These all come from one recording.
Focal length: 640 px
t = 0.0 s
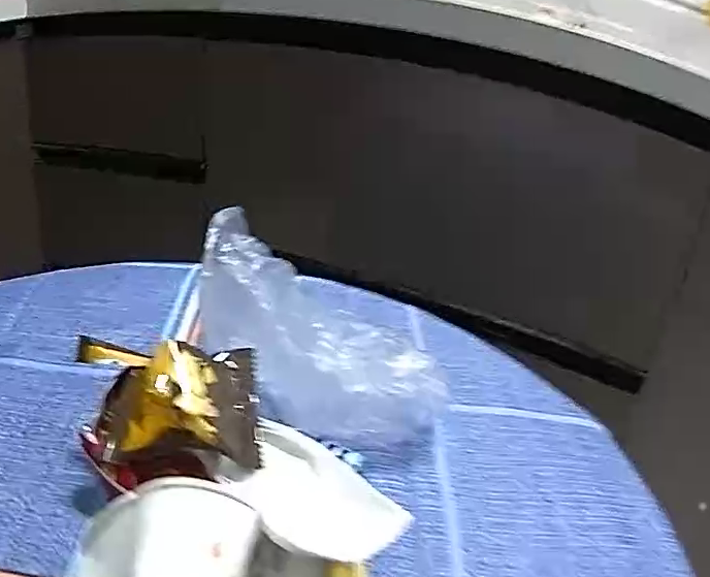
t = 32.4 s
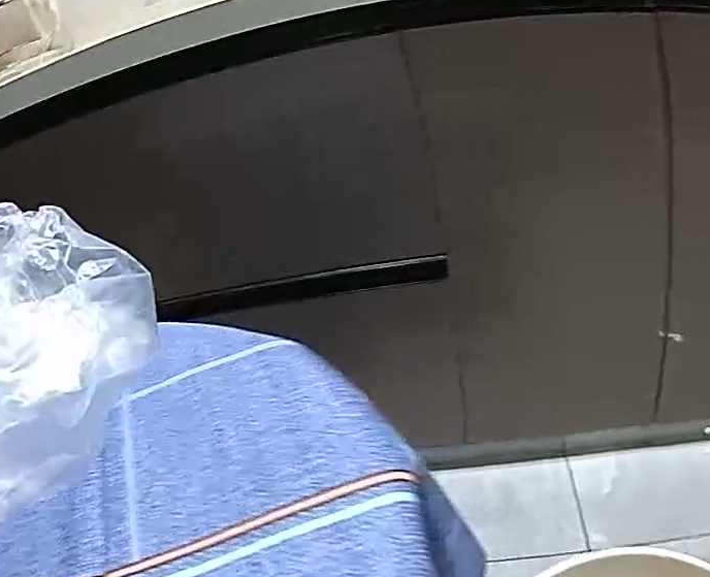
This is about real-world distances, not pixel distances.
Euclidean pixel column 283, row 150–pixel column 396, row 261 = 21.5 centimeters.
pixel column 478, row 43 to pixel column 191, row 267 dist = 50.4 centimeters.
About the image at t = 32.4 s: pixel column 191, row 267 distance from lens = 89.8 centimeters.
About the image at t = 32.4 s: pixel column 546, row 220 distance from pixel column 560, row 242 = 4.0 centimeters.
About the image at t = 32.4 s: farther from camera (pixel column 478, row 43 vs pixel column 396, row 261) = Pixel column 396, row 261.
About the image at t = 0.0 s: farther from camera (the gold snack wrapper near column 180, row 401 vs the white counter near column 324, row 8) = The white counter.
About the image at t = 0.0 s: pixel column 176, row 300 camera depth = 43.4 centimeters.
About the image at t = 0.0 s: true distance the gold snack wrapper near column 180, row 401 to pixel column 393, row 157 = 62.9 centimeters.
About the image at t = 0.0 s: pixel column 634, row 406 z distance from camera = 82.6 centimeters.
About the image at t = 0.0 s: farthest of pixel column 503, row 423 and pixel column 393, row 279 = Pixel column 393, row 279.
